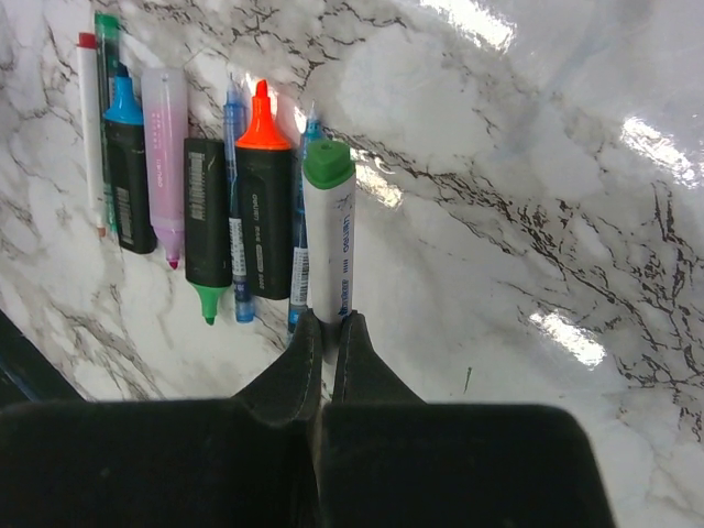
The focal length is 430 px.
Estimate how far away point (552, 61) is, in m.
0.144
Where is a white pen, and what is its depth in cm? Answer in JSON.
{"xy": [86, 39], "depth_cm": 21.6}
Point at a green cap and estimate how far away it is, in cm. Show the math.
Position in the image: (328, 165)
Edge pixels: (304, 165), (354, 165)
Apparent span = 354 - 304 = 50 px
Real span: about 1.2 cm
Distance = focal length * real span / apparent span = 430 * 1.2 / 50 = 10.3 cm
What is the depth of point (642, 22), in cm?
13.1
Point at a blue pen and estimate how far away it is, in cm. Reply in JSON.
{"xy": [235, 110], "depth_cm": 19.6}
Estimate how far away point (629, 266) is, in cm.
15.3
